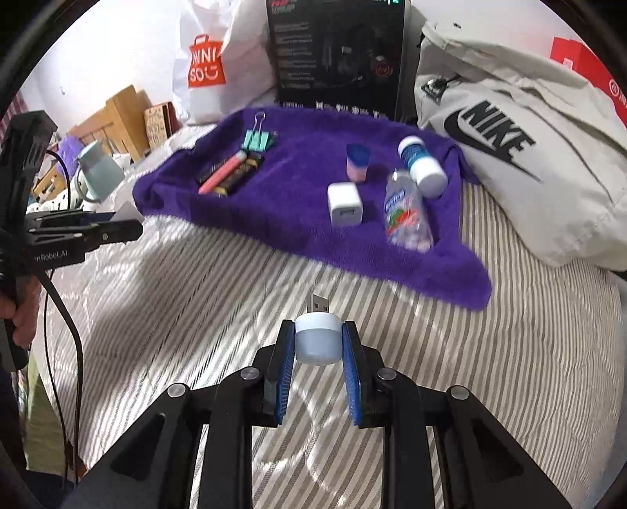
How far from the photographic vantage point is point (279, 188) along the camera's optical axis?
0.814 ft

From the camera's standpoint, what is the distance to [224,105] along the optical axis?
1.100 ft

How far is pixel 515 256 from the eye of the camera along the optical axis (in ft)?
0.63

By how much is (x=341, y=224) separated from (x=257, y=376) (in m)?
0.16

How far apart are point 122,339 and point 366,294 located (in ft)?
0.77

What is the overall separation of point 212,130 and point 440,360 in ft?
1.28

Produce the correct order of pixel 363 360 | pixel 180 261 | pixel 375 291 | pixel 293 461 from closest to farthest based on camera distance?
1. pixel 363 360
2. pixel 293 461
3. pixel 375 291
4. pixel 180 261

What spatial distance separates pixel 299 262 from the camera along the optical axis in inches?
7.95

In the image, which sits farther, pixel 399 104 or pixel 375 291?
pixel 399 104

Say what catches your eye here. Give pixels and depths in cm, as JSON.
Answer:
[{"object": "towel", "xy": [298, 219], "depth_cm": 17.8}, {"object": "small white USB light", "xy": [318, 340], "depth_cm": 10.6}]

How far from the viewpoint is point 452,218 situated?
6.96 inches

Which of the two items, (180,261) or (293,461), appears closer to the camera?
(293,461)

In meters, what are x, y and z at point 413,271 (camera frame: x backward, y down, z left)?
(-0.165, 0.004, -0.068)

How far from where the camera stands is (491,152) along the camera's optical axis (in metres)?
0.19

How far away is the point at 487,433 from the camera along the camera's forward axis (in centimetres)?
4.5

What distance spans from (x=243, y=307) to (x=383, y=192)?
0.18 meters

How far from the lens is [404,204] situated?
0.597ft

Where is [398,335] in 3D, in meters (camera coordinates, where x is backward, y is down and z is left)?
(-0.164, 0.051, -0.058)
